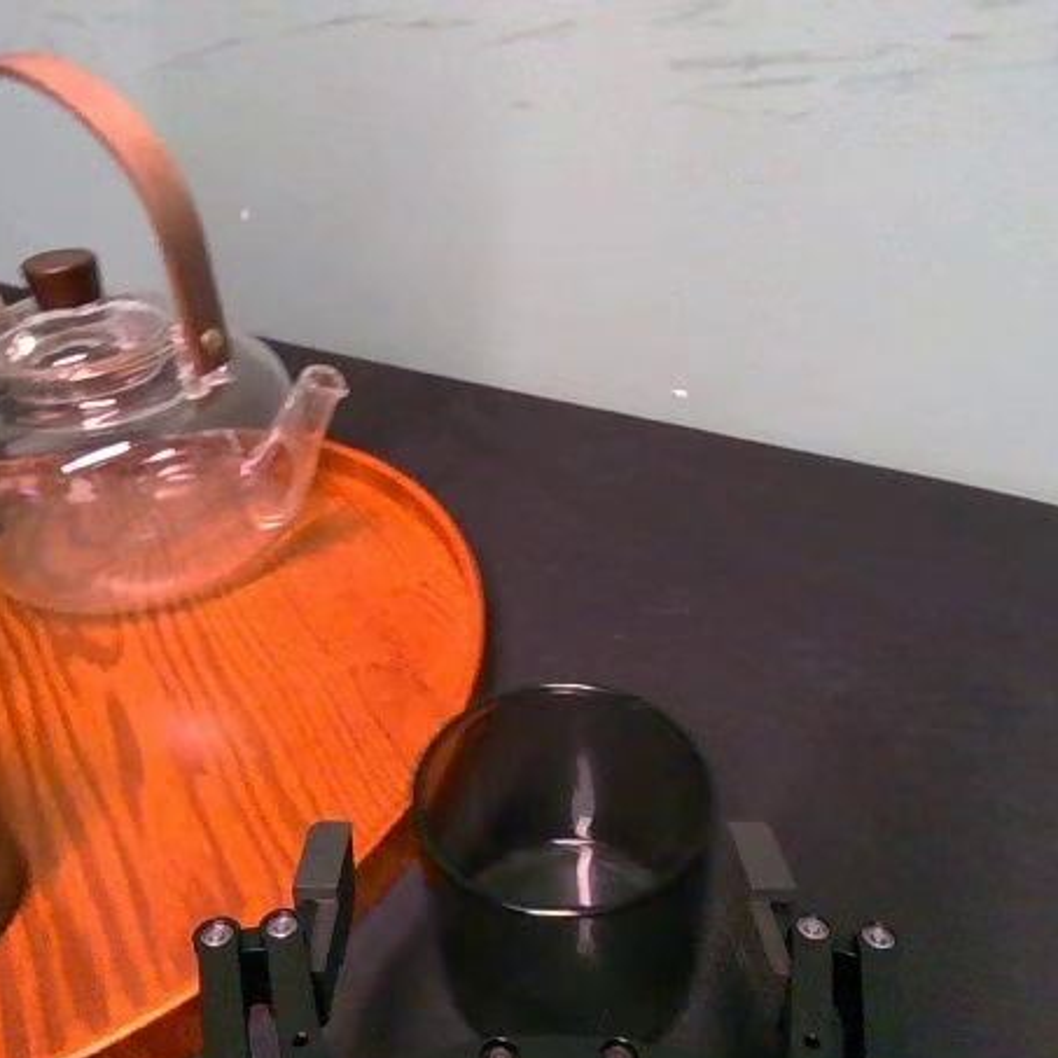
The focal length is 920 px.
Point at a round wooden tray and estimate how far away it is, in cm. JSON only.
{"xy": [162, 753], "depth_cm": 29.5}
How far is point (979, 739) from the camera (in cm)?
27.9
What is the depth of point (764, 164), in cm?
38.1
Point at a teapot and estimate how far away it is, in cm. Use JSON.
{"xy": [124, 456], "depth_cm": 32.7}
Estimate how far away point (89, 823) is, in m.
0.273
